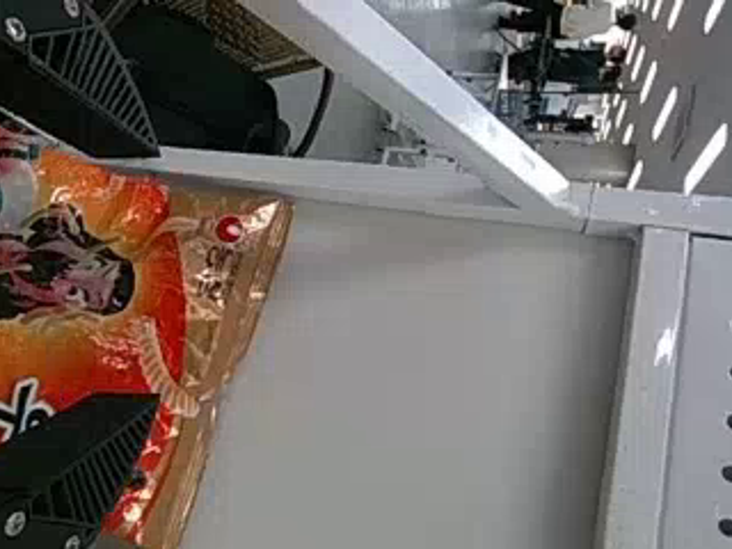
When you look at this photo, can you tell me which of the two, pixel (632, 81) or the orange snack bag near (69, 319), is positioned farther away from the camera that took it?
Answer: pixel (632, 81)
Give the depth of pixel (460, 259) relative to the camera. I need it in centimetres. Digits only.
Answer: 22.2
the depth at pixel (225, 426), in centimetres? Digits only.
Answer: 23.1
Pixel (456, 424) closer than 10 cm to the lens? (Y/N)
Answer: N.
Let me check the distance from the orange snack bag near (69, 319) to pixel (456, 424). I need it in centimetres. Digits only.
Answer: 16.5
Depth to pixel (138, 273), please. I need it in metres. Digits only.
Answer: 0.214
